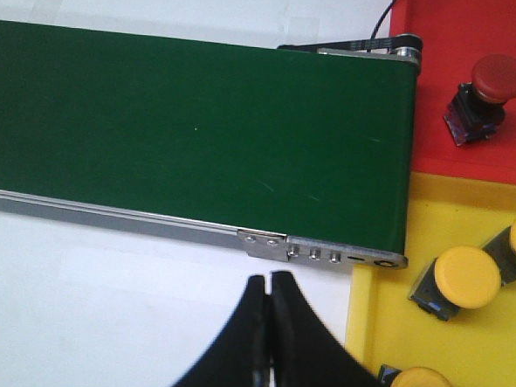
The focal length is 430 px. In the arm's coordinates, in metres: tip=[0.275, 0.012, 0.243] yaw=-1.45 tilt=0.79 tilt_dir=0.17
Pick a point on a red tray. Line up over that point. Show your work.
Red tray: at (514, 25)
Spot straight below the gripper: (294, 360)
Gap right in the picture ≈ 0.222 m
Gap up in the picture ≈ 0.293 m
Picture right, in the arm's axes = (cos(yaw), sin(yaw)) = (cos(-1.45), sin(-1.45)) = (0.121, -0.993)
Picture up, in the arm's axes = (-sin(yaw), cos(yaw)) = (0.993, 0.121)
Move = gap right · picture right + gap up · picture up = 0.222 · (0.121, -0.993) + 0.293 · (0.993, 0.121) = (0.318, -0.185) m
New position = tip + move = (0.275, 0.012) + (0.318, -0.185) = (0.593, -0.173) m
Distance to move = √(0.318² + (-0.185)²) = 0.368 m
Lined up to begin with (within 0.02 m)? 0.368 ≥ 0.02, so no
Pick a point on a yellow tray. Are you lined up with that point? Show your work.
Yellow tray: at (374, 314)
Spot straight below the gripper: (294, 360)
Gap right in the picture ≈ 0.062 m
Gap up in the picture ≈ 0.030 m
Picture right, in the arm's axes = (cos(yaw), sin(yaw)) = (cos(-1.45), sin(-1.45)) = (0.121, -0.993)
Picture up, in the arm's axes = (-sin(yaw), cos(yaw)) = (0.993, 0.121)
Move = gap right · picture right + gap up · picture up = 0.062 · (0.121, -0.993) + 0.030 · (0.993, 0.121) = (0.037, -0.058) m
New position = tip + move = (0.275, 0.012) + (0.037, -0.058) = (0.312, -0.046) m
Distance to move = √(0.037² + (-0.058)²) = 0.069 m
Lined up (within 0.02 m)? 0.069 ≥ 0.02, so no
